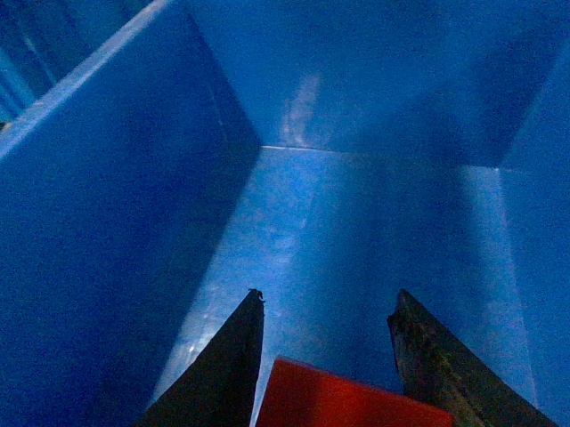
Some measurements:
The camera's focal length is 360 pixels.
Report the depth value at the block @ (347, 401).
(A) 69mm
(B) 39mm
(A)
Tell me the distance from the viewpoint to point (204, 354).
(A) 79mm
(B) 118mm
(A)
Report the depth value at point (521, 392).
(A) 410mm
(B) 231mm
(B)
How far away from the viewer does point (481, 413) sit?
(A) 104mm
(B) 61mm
(B)
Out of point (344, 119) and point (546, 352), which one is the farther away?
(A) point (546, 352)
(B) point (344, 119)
(B)
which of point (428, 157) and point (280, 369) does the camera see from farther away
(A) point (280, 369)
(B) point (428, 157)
(B)
